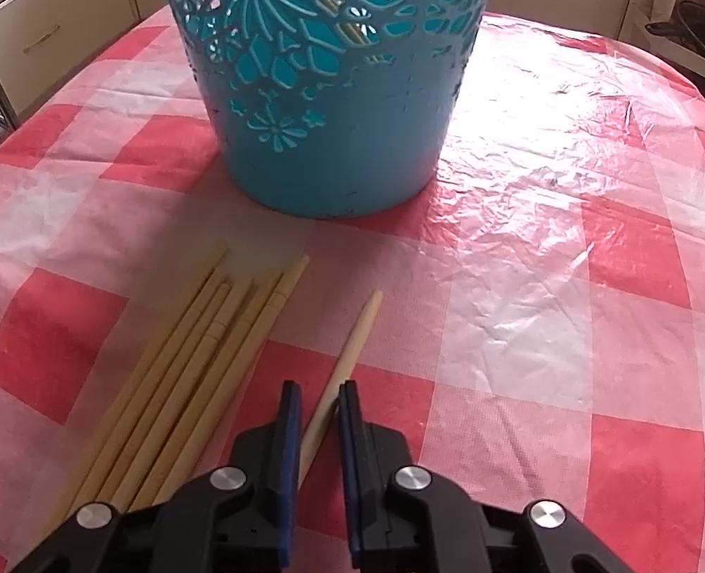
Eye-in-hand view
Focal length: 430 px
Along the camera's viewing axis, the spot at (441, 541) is 2.4in out.
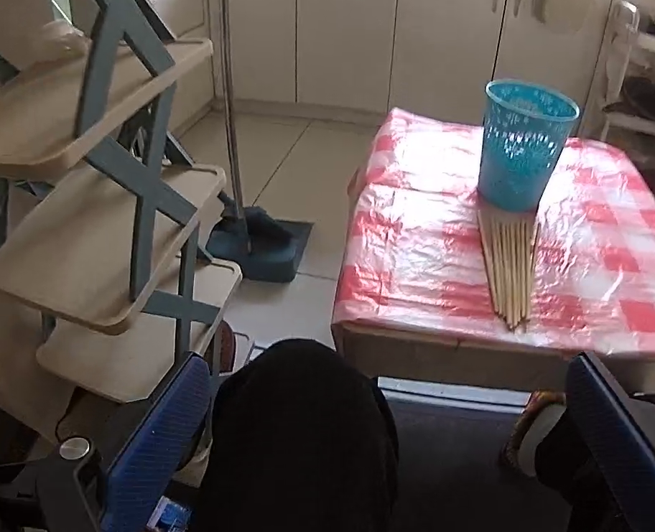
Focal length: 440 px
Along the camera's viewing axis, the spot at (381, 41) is 56.9in out.
